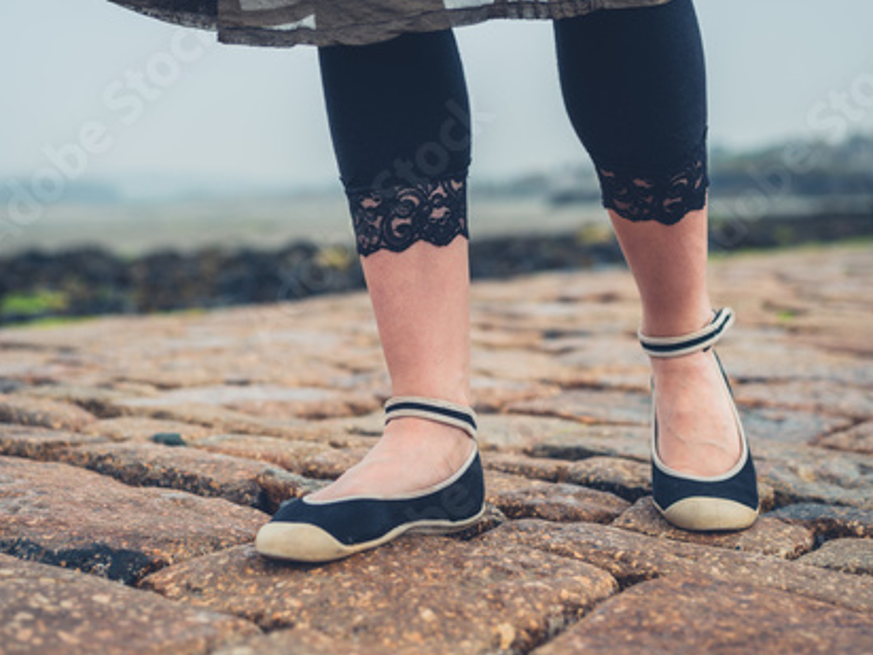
Query: Before the grasp: does the black flat shoe at <382, 511> fit within a 7 inches grip aperture?
A: Yes
B: No
Result: A
Query: What's the biggest dimension of the shoe toe cap at <710, 514>?
A: 1 inch
B: 3 inches
C: 2 inches
Result: B
Query: How far from the camera would you say the black flat shoe at <382, 511> is?
A: 46 inches
B: 192 inches
C: 94 inches
Result: A
